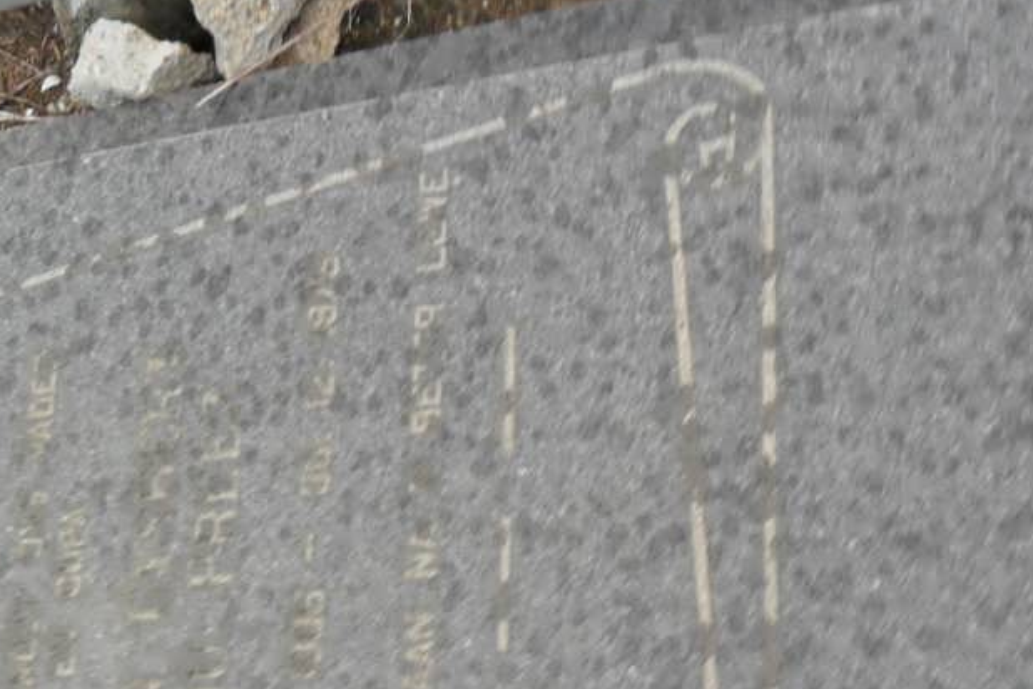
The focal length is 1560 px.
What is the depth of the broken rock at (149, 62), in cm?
165.7
